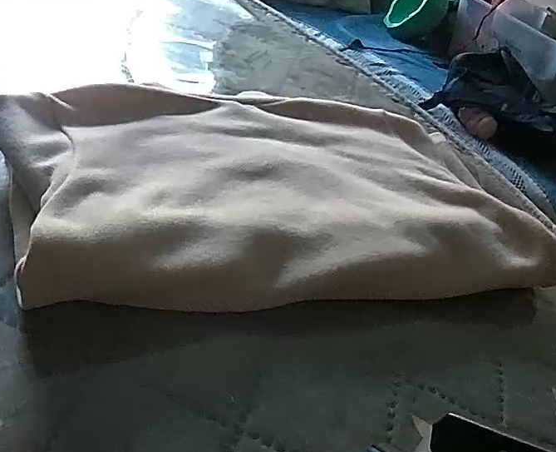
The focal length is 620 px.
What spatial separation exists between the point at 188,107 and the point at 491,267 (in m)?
0.18

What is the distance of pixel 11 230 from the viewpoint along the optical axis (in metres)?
0.25

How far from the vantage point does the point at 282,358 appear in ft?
0.77

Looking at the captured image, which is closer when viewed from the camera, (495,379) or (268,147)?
(495,379)

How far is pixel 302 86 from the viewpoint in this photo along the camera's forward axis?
19.08 inches

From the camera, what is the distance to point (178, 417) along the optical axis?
0.647 ft

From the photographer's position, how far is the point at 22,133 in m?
0.26

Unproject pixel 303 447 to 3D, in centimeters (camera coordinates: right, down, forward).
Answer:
(1.0, 7.5, 20.3)

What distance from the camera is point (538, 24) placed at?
1.76m

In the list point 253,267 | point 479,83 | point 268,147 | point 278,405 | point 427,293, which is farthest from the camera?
point 479,83

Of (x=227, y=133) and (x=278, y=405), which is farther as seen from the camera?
(x=227, y=133)

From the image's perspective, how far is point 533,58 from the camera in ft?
5.74

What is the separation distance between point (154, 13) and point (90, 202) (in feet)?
1.22

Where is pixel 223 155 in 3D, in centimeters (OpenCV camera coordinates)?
(-2.7, -3.5, 30.5)

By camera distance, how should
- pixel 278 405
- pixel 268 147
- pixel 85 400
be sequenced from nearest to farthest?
pixel 85 400, pixel 278 405, pixel 268 147

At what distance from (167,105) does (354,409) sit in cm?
19.6

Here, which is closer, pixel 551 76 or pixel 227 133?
pixel 227 133

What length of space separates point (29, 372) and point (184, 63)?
12.46 inches

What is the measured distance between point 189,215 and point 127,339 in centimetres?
5.7

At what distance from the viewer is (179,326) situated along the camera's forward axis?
0.760 feet

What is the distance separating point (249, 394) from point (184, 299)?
0.141ft

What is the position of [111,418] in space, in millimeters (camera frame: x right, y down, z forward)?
(-53, 62, 188)

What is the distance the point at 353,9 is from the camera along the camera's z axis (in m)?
2.20
